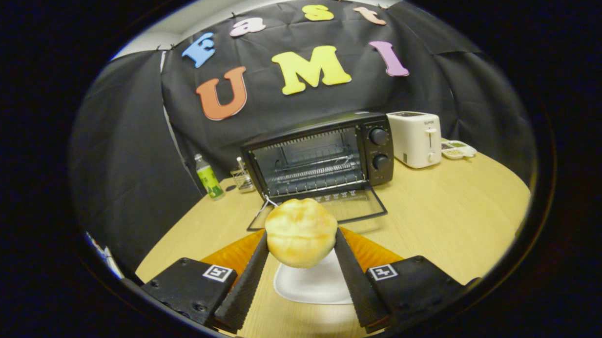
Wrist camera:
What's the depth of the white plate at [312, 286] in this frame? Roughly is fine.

Around 16 cm.

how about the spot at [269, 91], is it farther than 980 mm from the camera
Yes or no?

No.

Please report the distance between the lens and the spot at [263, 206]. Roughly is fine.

Around 38 cm.

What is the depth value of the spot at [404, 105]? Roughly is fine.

Around 64 cm.

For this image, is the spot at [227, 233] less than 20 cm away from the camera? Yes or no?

No.

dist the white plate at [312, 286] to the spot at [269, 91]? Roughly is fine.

Around 82 cm.

